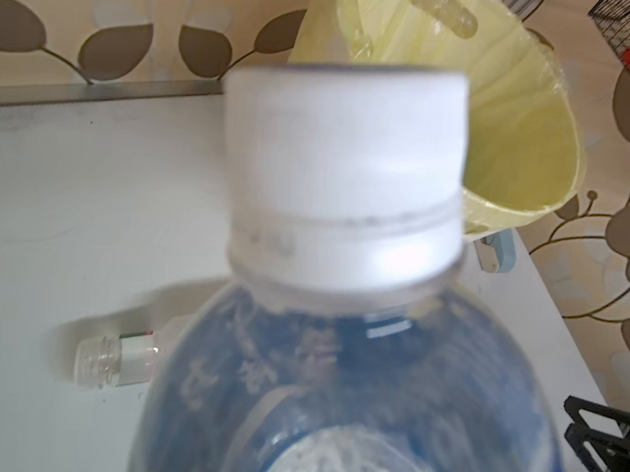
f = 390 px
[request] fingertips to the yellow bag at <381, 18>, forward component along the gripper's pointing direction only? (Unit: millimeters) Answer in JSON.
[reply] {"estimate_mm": 394}
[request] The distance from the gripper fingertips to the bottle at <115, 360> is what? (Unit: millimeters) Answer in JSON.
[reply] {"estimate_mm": 350}
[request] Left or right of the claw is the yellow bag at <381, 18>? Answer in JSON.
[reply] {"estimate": "right"}
